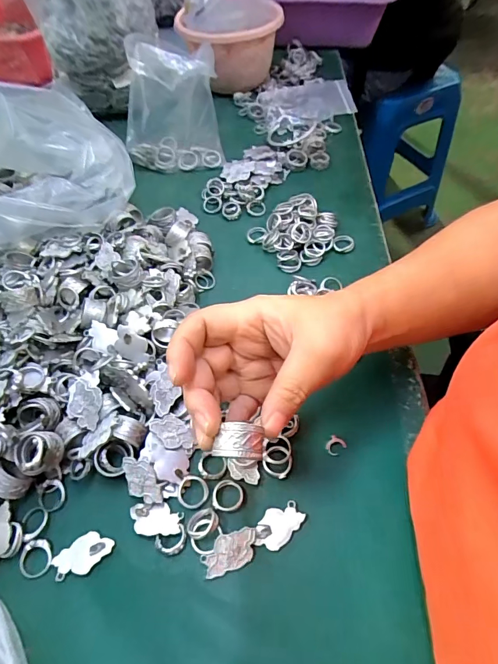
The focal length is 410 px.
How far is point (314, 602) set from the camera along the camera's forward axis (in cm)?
25.9

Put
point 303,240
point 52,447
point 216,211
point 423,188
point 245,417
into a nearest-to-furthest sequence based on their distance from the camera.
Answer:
point 245,417
point 52,447
point 303,240
point 216,211
point 423,188

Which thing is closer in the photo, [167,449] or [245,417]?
[245,417]

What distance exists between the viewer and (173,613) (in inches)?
10.06

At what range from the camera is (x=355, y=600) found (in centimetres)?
25.8

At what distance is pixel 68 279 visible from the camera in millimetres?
368

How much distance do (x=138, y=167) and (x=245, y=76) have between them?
217 millimetres

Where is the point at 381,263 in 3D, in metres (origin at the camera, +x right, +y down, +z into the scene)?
(0.137, -0.071, 0.424)

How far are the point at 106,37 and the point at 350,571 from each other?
0.61m

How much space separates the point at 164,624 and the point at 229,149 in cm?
51.2

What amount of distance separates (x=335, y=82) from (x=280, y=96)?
79mm

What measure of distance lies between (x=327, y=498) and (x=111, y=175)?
1.184ft

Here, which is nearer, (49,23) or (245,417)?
(245,417)

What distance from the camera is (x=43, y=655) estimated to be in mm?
248

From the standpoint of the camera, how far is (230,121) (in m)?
0.58

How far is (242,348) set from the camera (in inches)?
9.53

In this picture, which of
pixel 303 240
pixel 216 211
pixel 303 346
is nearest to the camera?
pixel 303 346

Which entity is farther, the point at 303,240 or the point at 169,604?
the point at 303,240

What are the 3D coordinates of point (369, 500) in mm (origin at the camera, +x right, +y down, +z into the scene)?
(85, 120, 292)

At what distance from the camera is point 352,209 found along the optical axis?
471mm

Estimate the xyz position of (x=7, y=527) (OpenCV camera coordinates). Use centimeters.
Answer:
(-16.3, 13.2, 27.8)

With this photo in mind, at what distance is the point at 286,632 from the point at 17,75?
2.703 feet

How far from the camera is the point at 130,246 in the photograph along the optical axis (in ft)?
1.30
